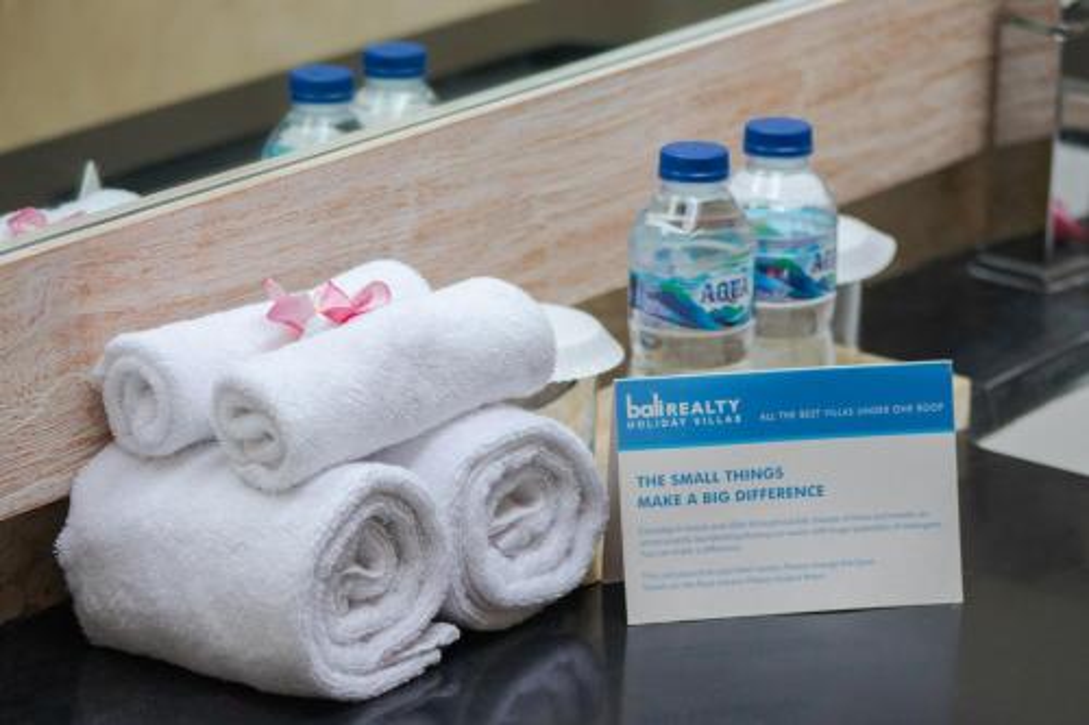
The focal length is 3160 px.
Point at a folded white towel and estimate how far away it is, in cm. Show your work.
Location: (258, 571)
Edges: (57, 541), (441, 601)
Size in pixels = sqrt((441 - 57)^2 + (601 - 541)^2) = 389 px
Actual size: about 15.0 cm
Depth = focal length * actual size / size in pixels = 3160 * 15.0 / 389 = 121.9 cm
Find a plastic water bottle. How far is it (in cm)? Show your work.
Location: (789, 244)
Edges: (776, 118), (800, 364)
Size in pixels = sqrt((800 - 776)^2 + (364 - 118)^2) = 247 px
Actual size: about 11.2 cm
Depth = focal length * actual size / size in pixels = 3160 * 11.2 / 247 = 143.3 cm
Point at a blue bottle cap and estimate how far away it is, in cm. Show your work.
Location: (693, 162)
Edges: (658, 162), (728, 162)
Size in pixels = 728 - 658 = 70 px
Actual size: about 3.0 cm
Depth = focal length * actual size / size in pixels = 3160 * 3.0 / 70 = 135.4 cm
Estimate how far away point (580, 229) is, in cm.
149.1
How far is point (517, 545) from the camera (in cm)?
127.7
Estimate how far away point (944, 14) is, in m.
1.669
